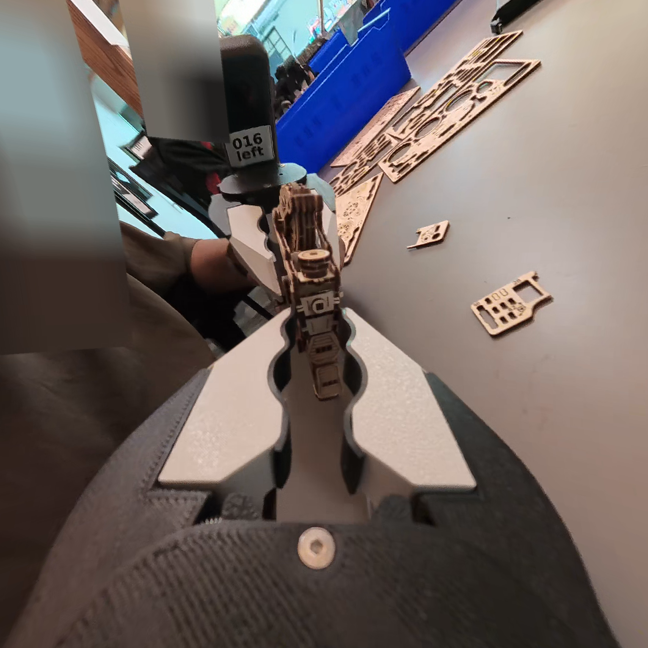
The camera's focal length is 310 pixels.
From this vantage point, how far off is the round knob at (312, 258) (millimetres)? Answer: 130 mm.
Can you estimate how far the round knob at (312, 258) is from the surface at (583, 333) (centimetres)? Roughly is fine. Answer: 13 cm.
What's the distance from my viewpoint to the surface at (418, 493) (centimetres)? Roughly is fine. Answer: 6 cm.
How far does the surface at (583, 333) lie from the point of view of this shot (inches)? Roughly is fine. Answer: 6 in.
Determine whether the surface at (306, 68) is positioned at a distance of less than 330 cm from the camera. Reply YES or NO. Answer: YES.
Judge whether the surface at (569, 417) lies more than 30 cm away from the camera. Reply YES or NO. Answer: NO.
